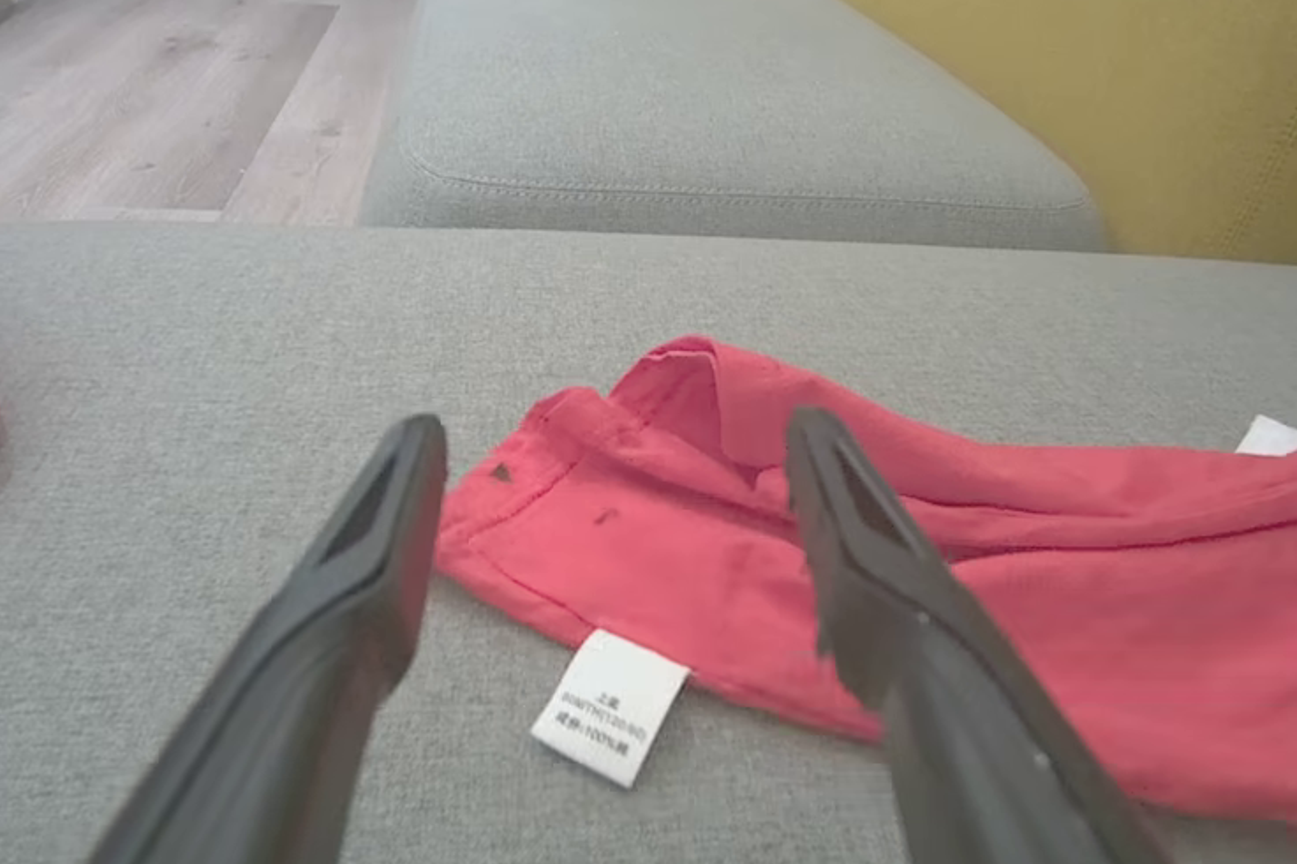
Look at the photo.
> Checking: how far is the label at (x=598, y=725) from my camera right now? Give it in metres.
0.195 metres
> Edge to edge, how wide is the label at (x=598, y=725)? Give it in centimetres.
2.5 centimetres
